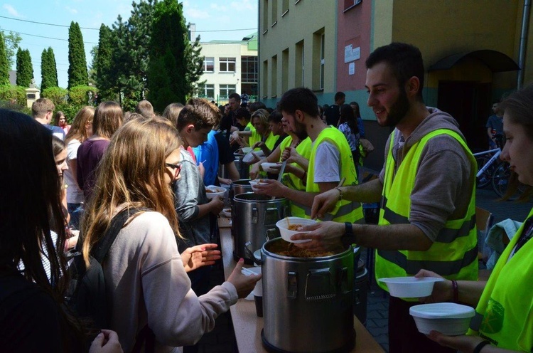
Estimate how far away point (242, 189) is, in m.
3.08
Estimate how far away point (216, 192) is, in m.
3.23
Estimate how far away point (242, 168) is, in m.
6.23
